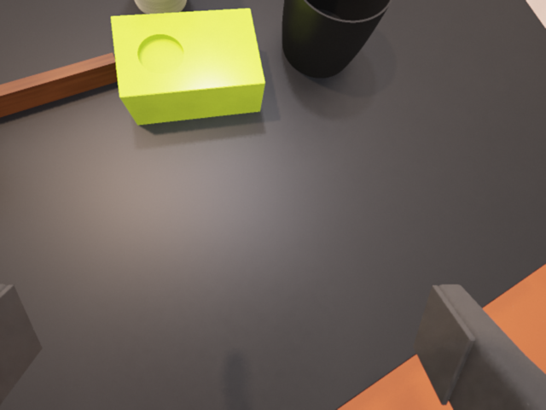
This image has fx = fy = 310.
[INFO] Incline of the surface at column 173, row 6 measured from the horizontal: 84°
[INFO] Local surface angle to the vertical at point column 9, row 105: 0°
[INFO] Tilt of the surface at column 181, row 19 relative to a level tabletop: 0°
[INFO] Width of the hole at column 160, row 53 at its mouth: 3.3 centimeters
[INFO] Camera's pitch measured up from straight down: 14°
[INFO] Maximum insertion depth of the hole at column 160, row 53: 0.5 centimeters
